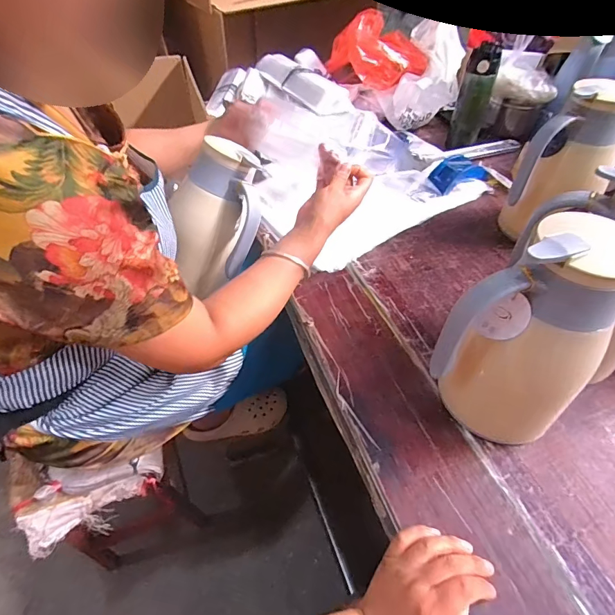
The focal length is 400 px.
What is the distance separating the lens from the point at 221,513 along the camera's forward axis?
3.274 feet

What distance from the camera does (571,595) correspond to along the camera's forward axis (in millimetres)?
373

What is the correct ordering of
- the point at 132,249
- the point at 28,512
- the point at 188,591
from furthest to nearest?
1. the point at 188,591
2. the point at 28,512
3. the point at 132,249

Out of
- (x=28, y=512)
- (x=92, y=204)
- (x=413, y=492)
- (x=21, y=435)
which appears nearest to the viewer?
(x=92, y=204)

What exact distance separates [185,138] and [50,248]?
0.507 metres

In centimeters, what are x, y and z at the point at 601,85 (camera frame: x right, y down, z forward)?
(41.9, -31.7, 56.7)

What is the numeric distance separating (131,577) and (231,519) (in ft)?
0.847

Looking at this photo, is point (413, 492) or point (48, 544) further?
point (48, 544)

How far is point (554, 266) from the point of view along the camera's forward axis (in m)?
0.334

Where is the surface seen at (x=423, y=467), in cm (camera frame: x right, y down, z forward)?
(13.3, 18.3, 45.4)

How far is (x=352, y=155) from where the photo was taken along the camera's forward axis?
0.716 m

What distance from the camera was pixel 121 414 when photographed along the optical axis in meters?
0.554

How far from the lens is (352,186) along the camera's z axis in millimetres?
566

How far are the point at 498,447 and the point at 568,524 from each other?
9.5 cm

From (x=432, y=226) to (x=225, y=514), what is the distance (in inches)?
33.36

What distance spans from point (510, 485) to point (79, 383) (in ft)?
1.773

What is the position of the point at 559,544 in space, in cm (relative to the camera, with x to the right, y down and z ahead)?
(25.5, 24.0, 40.2)

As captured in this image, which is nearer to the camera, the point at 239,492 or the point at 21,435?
the point at 21,435

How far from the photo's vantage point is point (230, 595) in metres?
0.930

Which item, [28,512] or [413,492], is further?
[28,512]

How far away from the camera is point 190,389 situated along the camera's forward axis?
603 mm

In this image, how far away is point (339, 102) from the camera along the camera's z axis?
91.4 centimetres

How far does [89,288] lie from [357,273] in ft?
1.398
